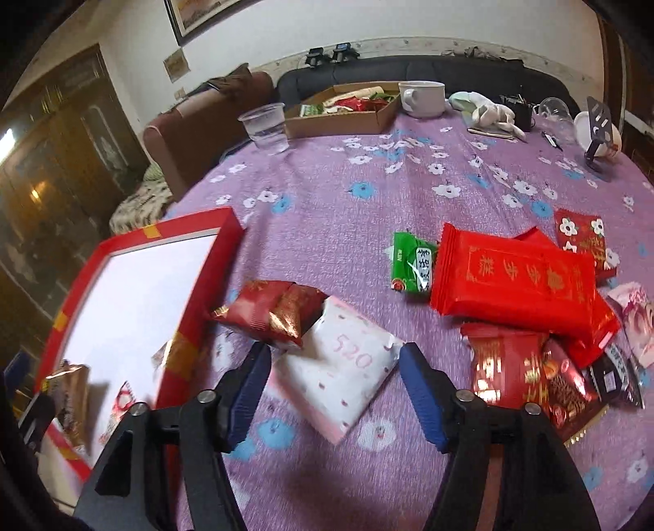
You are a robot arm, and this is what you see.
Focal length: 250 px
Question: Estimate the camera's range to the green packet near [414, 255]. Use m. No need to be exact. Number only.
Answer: 0.15

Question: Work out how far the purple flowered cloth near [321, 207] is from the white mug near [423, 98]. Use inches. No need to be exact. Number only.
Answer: 12

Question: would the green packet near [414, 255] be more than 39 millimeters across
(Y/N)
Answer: N

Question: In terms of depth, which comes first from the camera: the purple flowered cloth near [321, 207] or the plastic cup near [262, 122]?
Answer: purple flowered cloth

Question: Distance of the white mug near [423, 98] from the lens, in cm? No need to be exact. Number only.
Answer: 32

